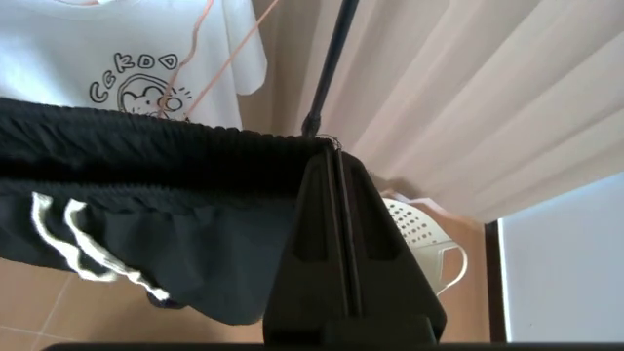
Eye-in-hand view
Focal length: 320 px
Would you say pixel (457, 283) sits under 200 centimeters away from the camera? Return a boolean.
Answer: true
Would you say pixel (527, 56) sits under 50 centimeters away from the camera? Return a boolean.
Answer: false
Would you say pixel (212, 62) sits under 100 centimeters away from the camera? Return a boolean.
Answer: true
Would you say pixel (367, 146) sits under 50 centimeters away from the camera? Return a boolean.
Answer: false
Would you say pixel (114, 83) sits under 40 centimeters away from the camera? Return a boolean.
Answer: false
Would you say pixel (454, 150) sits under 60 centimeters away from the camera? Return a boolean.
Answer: false
